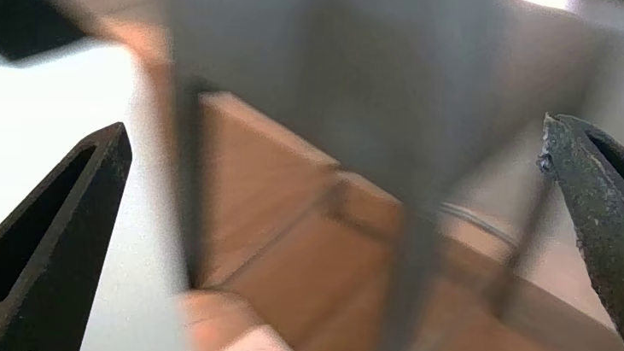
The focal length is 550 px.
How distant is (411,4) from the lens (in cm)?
36.6

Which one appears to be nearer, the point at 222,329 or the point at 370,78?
the point at 370,78

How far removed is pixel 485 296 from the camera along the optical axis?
107.9 cm

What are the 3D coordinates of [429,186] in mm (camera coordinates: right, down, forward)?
(91, 8, 430)

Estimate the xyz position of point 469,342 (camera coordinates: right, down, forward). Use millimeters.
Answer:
(280, 296, 1004)

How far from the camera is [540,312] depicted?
3.463ft

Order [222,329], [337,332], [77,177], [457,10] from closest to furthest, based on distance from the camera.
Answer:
[77,177] → [457,10] → [222,329] → [337,332]

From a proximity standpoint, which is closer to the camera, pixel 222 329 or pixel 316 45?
pixel 316 45

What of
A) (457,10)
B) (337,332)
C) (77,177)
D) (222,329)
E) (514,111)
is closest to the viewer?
(77,177)

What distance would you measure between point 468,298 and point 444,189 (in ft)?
2.338

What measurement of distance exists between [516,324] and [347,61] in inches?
31.01

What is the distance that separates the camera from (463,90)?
1.231ft

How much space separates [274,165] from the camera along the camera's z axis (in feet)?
4.432

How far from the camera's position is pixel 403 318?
535mm

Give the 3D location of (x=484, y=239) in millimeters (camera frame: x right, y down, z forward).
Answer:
(368, 135, 1193)

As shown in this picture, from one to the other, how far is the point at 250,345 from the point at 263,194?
2.047 feet

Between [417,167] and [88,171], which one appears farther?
[417,167]

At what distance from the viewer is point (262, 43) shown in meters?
0.482

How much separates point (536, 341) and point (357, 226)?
407 millimetres

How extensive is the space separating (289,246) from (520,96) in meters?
0.691

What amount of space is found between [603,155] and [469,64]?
10.72 inches

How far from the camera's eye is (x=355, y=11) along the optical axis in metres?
0.400

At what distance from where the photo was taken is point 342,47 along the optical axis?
42.4 centimetres
